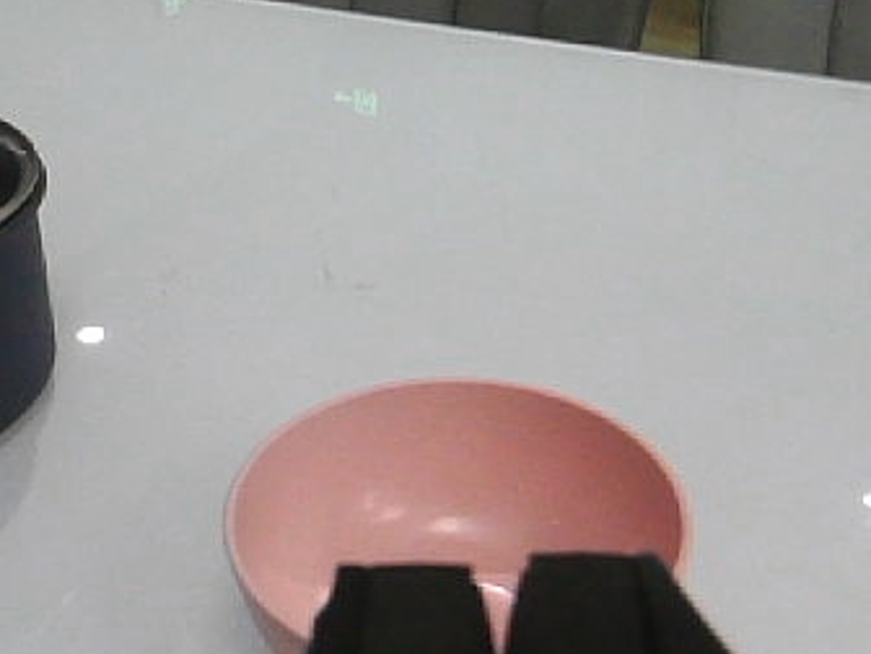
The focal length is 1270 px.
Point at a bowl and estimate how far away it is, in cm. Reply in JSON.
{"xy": [454, 496], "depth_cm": 42.4}
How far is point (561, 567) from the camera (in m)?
0.11
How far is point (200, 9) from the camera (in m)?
0.97
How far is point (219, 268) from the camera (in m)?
0.61
